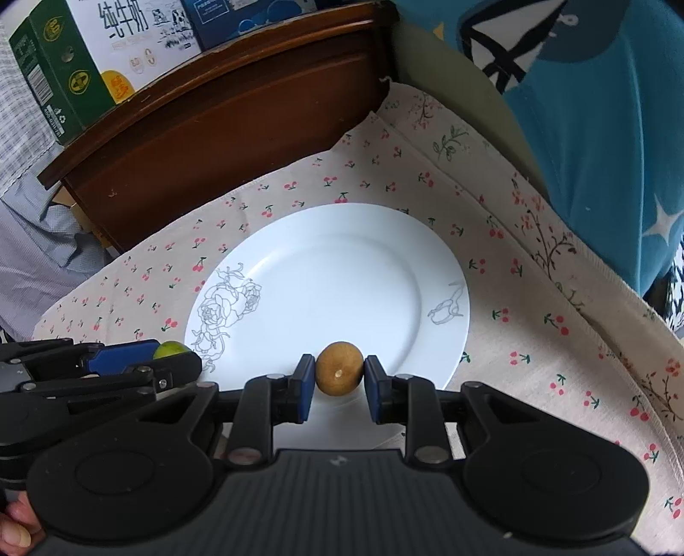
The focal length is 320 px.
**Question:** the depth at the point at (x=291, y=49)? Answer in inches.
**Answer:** 10.3 inches.

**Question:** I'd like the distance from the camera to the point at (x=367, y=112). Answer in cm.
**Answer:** 33.5 centimetres.

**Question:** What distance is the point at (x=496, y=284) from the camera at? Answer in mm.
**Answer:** 198 millimetres.

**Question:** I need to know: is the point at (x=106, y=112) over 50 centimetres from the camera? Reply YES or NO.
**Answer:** NO.

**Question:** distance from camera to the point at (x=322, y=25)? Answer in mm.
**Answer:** 236 millimetres.

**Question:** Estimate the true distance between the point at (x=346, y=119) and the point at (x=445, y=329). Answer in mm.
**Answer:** 278 millimetres.

